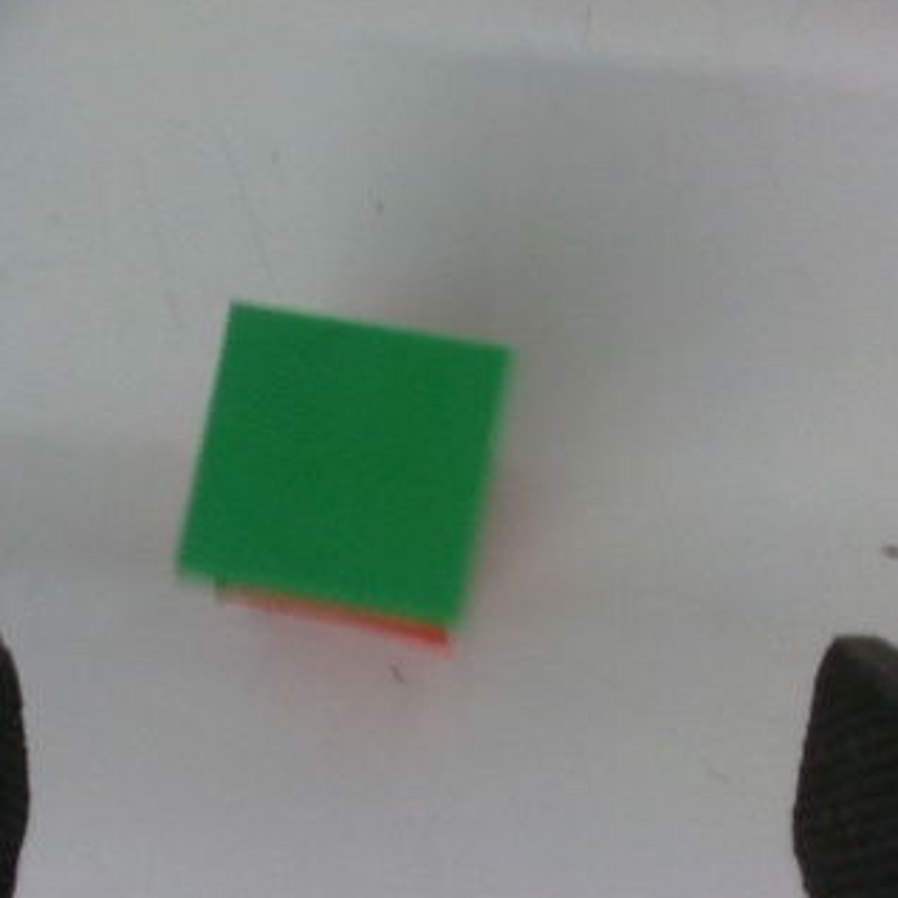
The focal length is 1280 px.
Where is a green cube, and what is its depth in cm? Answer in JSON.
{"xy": [343, 475], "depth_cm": 21.7}
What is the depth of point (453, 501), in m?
0.215
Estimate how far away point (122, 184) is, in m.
0.331
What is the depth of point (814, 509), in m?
0.312
